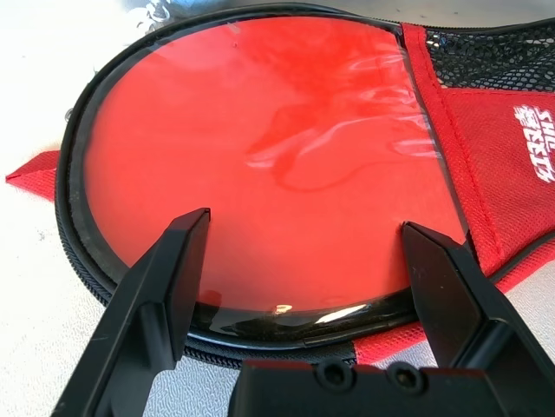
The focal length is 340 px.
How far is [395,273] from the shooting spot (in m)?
0.117

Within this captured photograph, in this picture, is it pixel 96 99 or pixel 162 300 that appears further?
pixel 96 99

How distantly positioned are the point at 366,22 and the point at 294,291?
149mm

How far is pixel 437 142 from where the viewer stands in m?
0.143

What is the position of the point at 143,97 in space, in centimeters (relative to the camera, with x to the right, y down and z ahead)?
(-6.1, -5.1, 15.5)

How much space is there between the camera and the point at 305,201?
5.07 inches

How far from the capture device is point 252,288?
0.116 m

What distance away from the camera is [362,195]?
5.06 inches

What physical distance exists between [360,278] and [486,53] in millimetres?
136

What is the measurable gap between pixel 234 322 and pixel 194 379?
1.04 inches

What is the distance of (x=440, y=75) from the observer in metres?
0.162

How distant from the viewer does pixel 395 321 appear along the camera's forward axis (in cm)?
10.9

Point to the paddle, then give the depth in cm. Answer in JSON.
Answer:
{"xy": [259, 165], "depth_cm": 13.9}

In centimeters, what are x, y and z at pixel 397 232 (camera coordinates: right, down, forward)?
(4.3, 0.8, 12.2)

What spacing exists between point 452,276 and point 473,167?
0.208ft

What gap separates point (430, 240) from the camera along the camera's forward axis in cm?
10.5

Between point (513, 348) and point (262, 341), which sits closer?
point (513, 348)

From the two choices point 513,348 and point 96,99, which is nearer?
point 513,348
